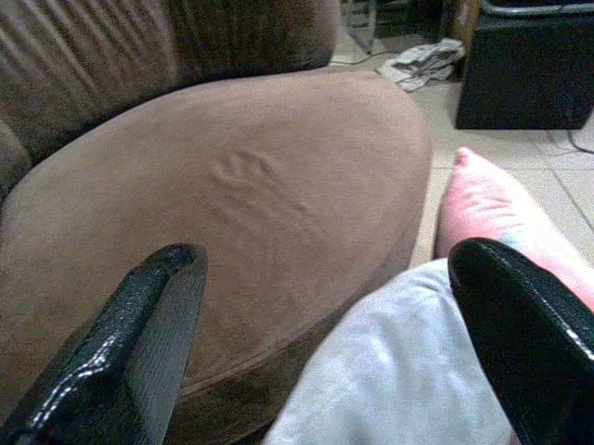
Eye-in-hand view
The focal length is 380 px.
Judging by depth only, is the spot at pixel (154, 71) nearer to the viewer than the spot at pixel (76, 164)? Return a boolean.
false
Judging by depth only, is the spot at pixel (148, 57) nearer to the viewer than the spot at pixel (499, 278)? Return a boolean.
false
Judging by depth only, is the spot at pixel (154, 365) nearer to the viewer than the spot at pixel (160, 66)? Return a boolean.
true
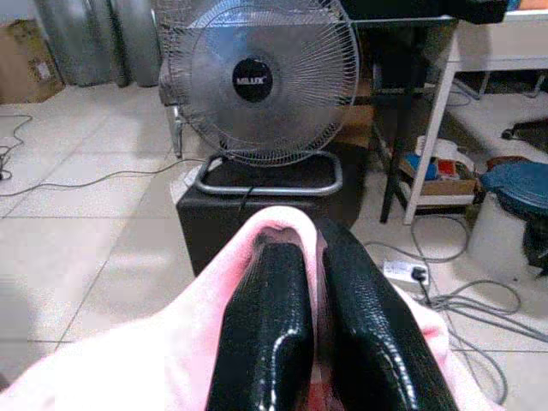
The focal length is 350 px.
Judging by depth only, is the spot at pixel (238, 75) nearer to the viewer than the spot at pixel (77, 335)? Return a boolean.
true
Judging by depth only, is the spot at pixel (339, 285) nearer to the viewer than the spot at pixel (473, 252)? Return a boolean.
true
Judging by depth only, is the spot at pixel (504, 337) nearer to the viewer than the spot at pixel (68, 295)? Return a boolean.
true
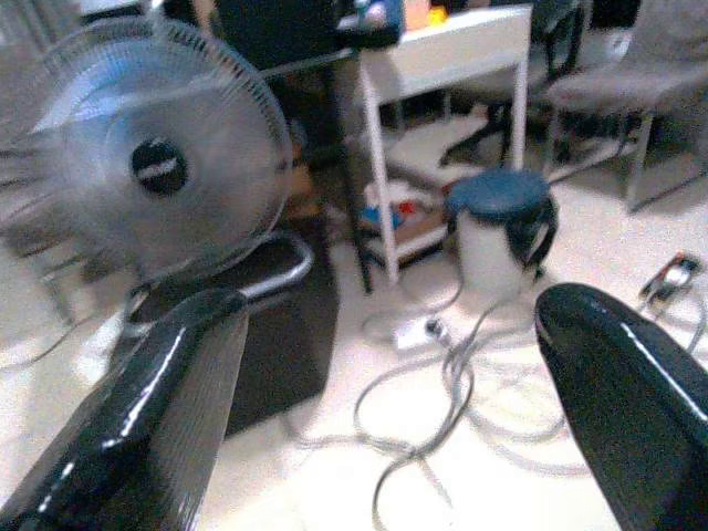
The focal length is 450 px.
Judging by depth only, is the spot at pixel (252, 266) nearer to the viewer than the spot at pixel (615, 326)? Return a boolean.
false
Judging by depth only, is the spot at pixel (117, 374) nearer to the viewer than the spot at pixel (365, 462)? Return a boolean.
true
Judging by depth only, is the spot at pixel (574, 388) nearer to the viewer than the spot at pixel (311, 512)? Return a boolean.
true
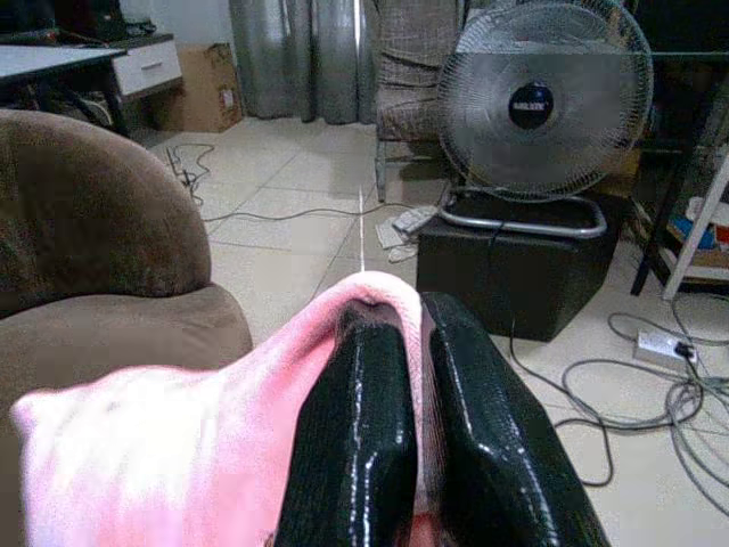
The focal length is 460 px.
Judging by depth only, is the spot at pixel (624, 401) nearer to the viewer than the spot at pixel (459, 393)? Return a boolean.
false
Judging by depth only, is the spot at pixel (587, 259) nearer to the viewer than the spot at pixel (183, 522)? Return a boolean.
false
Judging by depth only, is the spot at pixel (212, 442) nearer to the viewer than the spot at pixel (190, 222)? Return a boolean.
true
